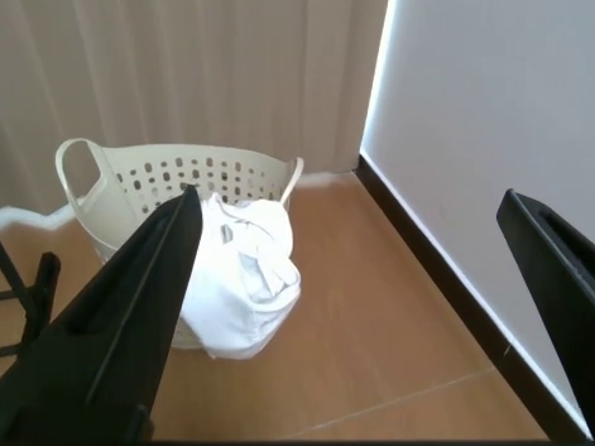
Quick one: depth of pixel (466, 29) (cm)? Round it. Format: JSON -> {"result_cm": 86}
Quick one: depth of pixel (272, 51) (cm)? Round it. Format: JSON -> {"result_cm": 112}
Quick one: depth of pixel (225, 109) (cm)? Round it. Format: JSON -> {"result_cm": 120}
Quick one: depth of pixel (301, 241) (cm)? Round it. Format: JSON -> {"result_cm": 117}
